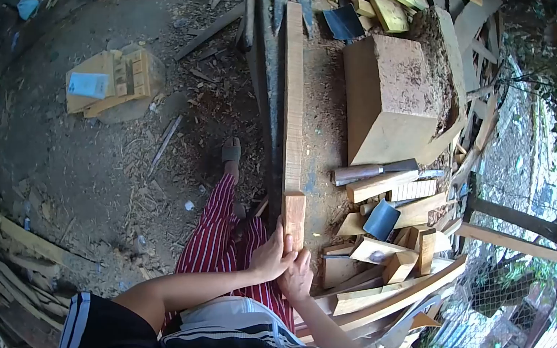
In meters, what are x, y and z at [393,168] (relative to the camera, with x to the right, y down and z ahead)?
(0.308, -0.018, 0.546)

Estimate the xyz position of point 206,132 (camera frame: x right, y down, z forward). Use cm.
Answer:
(-36.0, -21.4, 108.1)

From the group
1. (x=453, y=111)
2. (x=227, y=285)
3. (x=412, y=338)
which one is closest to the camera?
(x=227, y=285)

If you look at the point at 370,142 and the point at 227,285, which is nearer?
the point at 227,285

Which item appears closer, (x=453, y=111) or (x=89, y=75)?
(x=453, y=111)

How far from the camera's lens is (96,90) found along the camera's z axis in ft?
1.864

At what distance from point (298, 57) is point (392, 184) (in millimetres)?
400

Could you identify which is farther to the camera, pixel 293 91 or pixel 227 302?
pixel 293 91

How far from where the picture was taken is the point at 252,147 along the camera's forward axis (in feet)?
3.694

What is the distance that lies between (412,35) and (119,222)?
160.7cm

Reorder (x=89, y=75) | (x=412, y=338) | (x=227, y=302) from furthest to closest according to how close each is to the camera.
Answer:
(x=412, y=338) > (x=89, y=75) > (x=227, y=302)

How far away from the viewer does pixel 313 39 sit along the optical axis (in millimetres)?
493

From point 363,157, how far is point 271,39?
14.45 inches

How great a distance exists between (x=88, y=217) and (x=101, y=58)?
100.9 cm

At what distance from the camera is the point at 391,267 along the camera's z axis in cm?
52.0

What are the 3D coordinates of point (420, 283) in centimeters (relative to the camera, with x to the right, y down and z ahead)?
(43.9, 32.7, 52.1)

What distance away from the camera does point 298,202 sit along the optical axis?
487mm

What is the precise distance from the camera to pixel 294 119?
19.46 inches

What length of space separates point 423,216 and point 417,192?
3.49 inches

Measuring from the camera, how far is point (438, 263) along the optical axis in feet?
1.866

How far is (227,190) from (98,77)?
693 mm

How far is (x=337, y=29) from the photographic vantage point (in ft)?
1.627

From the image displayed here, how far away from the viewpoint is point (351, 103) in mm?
509
